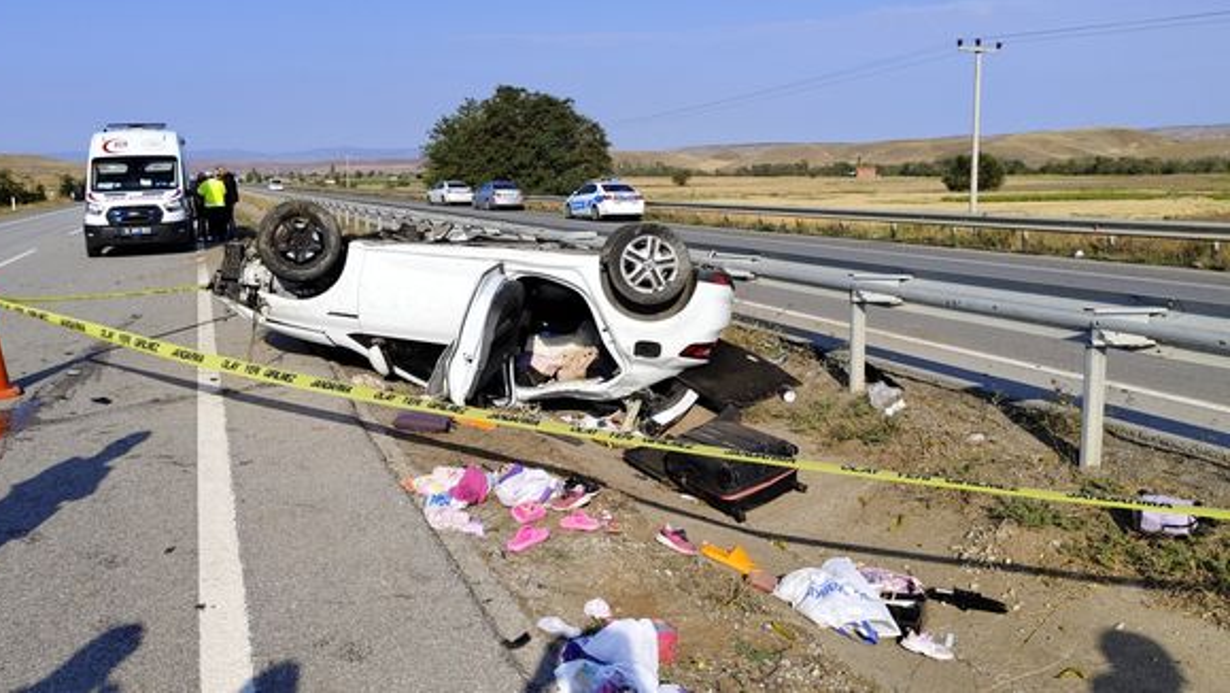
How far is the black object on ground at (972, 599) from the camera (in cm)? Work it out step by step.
Endpoints: (926, 594), (1009, 607)
Real span: about 35.8 cm
Span in pixels = sqrt((1009 - 926)^2 + (607 - 594)^2) = 84 px
Focal length: about 1060 px
Distance = focal length * real span / span in pixels = 1060 * 35.8 / 84 = 451.8 cm
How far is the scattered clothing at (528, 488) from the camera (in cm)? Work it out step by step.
Endpoints: (493, 481), (561, 491)
Real span: about 34.1 cm
Span in pixels = sqrt((561 - 493)^2 + (491 - 481)^2) = 69 px
Distance = focal length * real span / span in pixels = 1060 * 34.1 / 69 = 523.9 cm
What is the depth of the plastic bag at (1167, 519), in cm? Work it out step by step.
Endpoints: (1137, 519), (1197, 519)
Real span: about 25.5 cm
Span in pixels = 1197 - 1137 = 60 px
Distance = focal length * real span / span in pixels = 1060 * 25.5 / 60 = 450.5 cm
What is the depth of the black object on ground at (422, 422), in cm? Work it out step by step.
Endpoints: (393, 419), (452, 426)
Real span: about 36.9 cm
Span in pixels = sqrt((452 - 393)^2 + (426 - 419)^2) = 59 px
Distance = focal length * real span / span in pixels = 1060 * 36.9 / 59 = 662.9 cm
